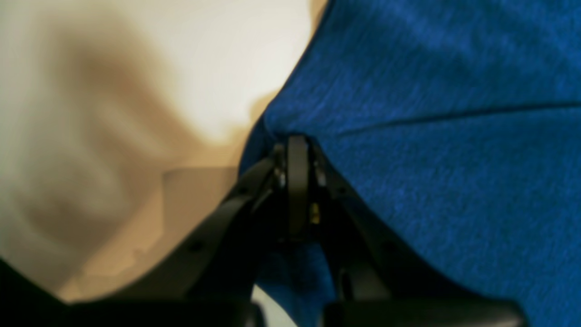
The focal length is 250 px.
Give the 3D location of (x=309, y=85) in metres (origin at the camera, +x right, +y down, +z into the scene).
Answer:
(0.007, -0.039, 0.120)

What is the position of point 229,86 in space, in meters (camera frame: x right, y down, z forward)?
(-0.031, -0.038, 0.117)

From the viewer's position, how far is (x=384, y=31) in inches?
4.50

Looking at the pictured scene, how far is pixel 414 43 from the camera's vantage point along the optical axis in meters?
0.116

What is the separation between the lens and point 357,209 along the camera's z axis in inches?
3.08

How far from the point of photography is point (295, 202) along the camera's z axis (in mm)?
100

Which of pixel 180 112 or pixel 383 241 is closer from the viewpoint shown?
pixel 383 241

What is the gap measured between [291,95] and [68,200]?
0.443 feet

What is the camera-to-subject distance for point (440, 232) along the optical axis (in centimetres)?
13.3

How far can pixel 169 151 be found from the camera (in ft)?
0.408

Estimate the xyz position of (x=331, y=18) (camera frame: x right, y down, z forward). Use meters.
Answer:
(0.016, -0.068, 0.113)

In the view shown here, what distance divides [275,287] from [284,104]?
8.9 centimetres

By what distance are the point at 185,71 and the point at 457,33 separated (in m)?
0.130

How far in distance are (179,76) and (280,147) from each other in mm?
62

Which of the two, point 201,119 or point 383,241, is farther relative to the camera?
point 201,119

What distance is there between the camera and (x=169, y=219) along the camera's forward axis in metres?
0.127

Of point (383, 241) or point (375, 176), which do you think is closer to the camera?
point (383, 241)

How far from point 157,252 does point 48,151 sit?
0.083 metres

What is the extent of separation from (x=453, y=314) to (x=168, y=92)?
13.4 centimetres

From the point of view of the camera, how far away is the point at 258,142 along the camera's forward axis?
0.406 ft

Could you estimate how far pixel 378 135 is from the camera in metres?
0.133
